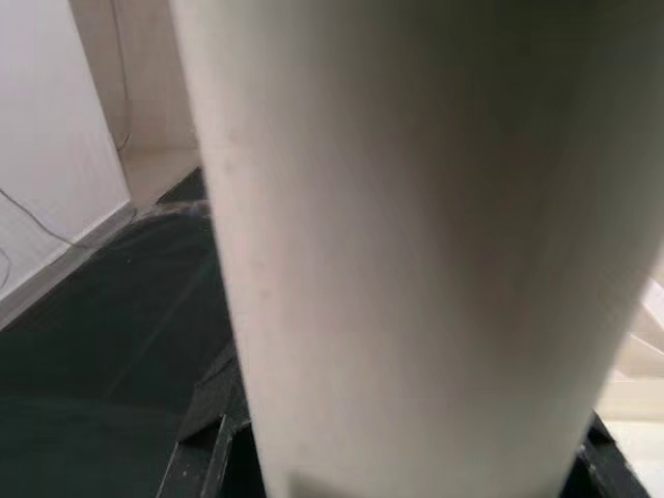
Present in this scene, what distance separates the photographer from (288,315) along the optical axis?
2.13 inches

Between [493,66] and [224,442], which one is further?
[224,442]

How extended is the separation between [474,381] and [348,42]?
0.137 ft

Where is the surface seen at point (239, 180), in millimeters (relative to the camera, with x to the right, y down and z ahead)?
(-11, -7, 49)

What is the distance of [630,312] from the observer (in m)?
0.054

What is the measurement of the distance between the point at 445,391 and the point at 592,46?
0.135 ft

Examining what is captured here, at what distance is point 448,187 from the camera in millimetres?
43

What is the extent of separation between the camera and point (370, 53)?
4.0cm

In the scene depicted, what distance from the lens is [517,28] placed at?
0.123ft

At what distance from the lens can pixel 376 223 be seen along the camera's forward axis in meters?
0.046

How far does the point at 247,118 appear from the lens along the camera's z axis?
45mm

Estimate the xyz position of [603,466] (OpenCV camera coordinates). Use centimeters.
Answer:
(4.0, 3.3, 6.2)

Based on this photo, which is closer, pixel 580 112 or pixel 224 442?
pixel 580 112

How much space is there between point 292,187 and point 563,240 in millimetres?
30

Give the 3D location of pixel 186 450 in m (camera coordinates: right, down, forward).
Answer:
(-0.021, 0.030, 0.061)

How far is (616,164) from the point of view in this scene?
4.3cm

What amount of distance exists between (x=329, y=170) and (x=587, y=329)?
38 millimetres

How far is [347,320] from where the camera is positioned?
5.1cm

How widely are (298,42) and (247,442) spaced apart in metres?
0.054
